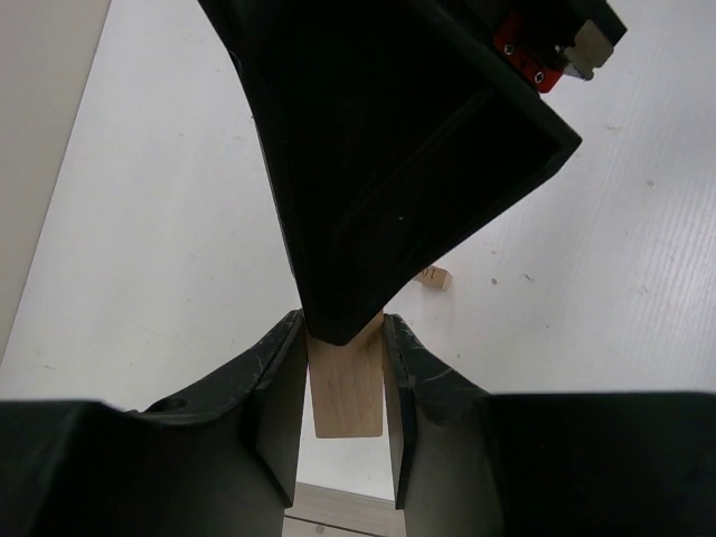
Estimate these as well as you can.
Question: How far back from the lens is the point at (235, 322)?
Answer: approx. 42.7 cm

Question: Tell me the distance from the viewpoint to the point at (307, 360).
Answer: approx. 14.9 cm

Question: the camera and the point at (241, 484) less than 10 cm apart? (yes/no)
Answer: yes

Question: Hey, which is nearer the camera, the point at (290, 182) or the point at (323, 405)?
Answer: the point at (290, 182)

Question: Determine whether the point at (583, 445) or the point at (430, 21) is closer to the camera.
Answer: the point at (583, 445)

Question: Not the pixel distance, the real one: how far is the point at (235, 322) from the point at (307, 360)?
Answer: approx. 29.8 cm

